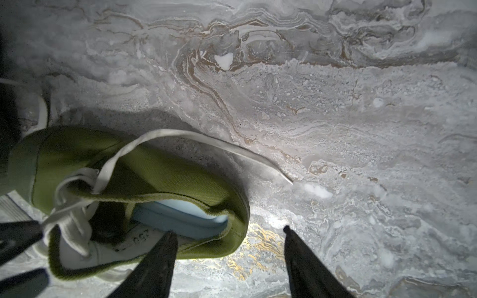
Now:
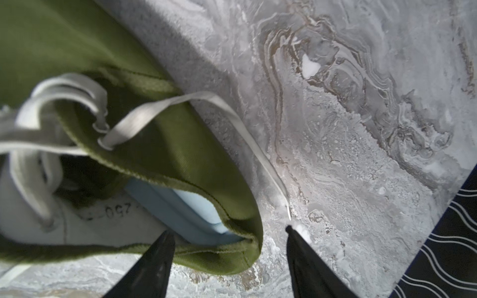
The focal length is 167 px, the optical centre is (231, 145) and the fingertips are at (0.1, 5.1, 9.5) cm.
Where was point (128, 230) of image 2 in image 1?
[148, 249]
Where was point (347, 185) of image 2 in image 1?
[331, 121]
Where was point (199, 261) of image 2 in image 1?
[205, 250]
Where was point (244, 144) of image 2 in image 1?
[212, 146]
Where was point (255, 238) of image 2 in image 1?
[230, 211]
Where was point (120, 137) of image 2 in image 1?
[102, 183]
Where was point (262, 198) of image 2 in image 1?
[254, 179]
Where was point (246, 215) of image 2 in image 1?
[221, 198]
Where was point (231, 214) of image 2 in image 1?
[209, 203]
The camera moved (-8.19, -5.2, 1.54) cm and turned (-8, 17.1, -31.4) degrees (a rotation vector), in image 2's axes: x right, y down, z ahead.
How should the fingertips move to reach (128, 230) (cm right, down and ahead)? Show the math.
Same point in image 1: (148, 249)
Lens distortion: small
Without the rotation = (148, 249) rotated by (8, -17.1, 31.4) degrees = (33, 160)
Parallax in x = 33 - 128 = -95 px
Pixels from centre = 33 - 231 = -198 px
Depth = (focal length * move right - pixels from centre * move ahead) / parallax = (167 * (-8.19) - (-198) * 1.54) / (-95) = (-1367.73 - (-304.92)) / (-95) = -1062.81 / (-95) = 11.2 cm
Right of the camera: about -6.9 cm
Down from the camera: about 5.3 cm
From the fingertips = (right, down, depth) - fingertips = (-6.9, 5.3, 11.2) - (0.1, 5.1, 9.5) = (-7.0, 0.2, 1.7) cm
Between the fingers? no
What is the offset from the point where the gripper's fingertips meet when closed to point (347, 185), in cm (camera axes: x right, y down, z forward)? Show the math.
Same point in image 1: (331, 121)
Lens distortion: small
Without the rotation = (331, 121) rotated by (8, -17.1, 31.4) degrees = (278, 140)
Parallax in x = 278 - 347 = -69 px
Pixels from centre = 278 - 231 = 47 px
Depth = (focal length * move right - pixels from centre * move ahead) / parallax = (167 * (-8.19) - 47 * 1.54) / (-69) = (-1367.73 - 72.38) / (-69) = -1440.11 / (-69) = 20.9 cm
Right of the camera: about 14.7 cm
Down from the camera: about 4.6 cm
From the fingertips = (right, down, depth) - fingertips = (14.7, 4.6, 20.9) - (0.1, 5.1, 9.5) = (14.6, -0.5, 11.4) cm
Between the fingers? no
